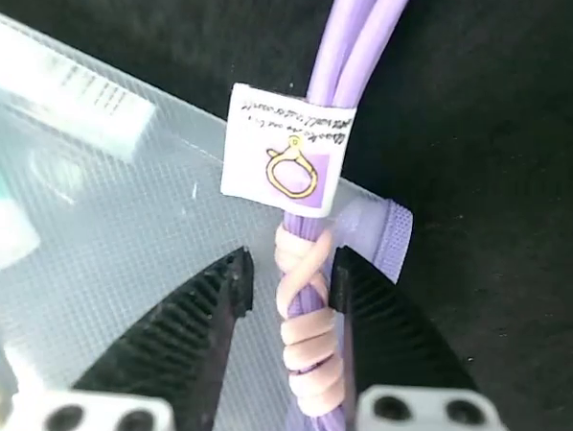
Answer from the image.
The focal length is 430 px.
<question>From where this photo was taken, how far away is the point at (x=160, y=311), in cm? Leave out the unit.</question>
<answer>10.7</answer>
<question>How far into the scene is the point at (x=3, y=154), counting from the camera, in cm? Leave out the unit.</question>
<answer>14.5</answer>
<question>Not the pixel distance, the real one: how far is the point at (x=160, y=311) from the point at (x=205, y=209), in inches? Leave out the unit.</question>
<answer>2.1</answer>
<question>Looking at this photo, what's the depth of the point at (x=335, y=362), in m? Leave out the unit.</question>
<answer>0.142</answer>
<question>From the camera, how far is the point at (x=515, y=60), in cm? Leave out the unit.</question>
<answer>12.2</answer>
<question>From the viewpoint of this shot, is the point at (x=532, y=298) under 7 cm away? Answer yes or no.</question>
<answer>no</answer>
